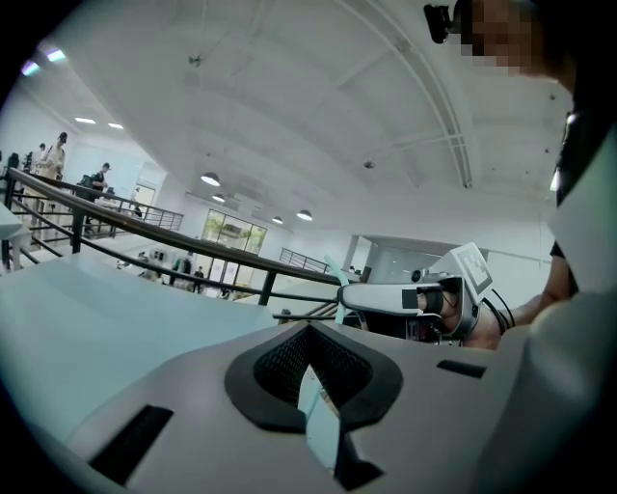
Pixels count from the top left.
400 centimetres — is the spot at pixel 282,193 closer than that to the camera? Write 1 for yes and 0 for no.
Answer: 0
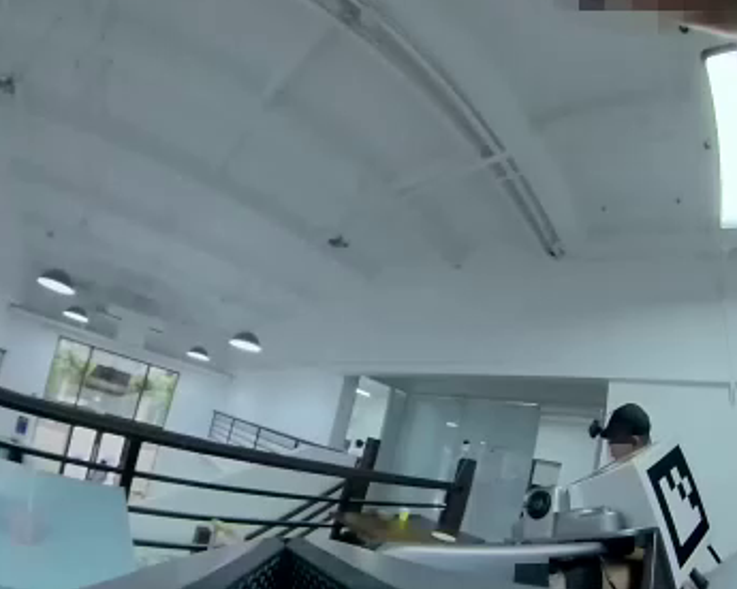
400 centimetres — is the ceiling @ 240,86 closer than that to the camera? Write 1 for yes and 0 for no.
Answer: 1
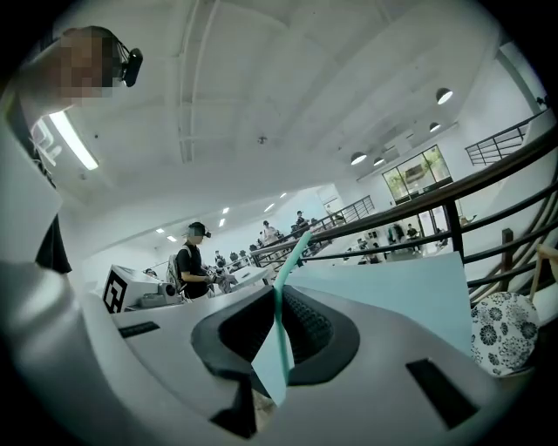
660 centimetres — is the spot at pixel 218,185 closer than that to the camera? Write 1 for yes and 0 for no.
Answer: 1
